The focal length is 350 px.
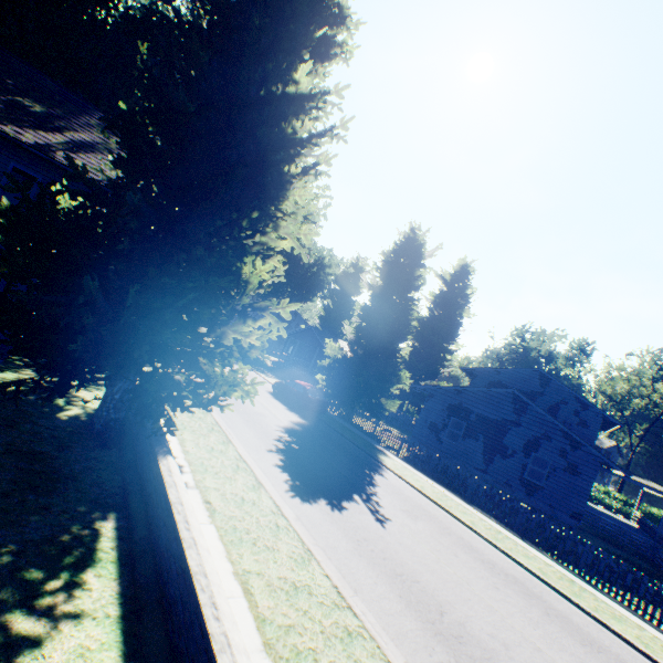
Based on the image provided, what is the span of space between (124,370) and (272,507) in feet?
15.0

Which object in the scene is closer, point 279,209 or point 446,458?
point 279,209

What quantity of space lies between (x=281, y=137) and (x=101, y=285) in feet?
16.1

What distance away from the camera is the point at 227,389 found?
7655mm

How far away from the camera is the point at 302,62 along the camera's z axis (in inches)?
383

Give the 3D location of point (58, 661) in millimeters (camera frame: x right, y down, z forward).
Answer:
(-2765, 3335, 3611)

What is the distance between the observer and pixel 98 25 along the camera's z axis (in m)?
25.6

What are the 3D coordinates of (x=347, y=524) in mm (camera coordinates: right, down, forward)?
(432, 5154, 9520)

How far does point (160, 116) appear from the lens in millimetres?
8494

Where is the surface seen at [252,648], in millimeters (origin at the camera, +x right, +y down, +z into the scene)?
(-1009, 4049, 4572)

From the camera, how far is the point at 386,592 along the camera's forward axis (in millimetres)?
7203

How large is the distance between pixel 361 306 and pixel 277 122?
790 inches

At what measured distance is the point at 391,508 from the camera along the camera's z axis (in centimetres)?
1213

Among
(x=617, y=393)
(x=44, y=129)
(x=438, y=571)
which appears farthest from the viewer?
(x=617, y=393)

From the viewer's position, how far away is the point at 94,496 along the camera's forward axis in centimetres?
630

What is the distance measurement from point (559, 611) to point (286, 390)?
17502 mm

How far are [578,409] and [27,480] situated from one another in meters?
34.2

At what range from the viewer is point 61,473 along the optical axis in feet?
21.4

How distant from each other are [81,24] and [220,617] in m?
33.7

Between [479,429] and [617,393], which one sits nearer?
[479,429]

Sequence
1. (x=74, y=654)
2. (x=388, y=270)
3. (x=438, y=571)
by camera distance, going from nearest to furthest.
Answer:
(x=74, y=654), (x=438, y=571), (x=388, y=270)

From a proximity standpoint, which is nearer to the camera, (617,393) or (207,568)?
(207,568)

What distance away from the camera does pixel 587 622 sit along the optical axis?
32.3ft
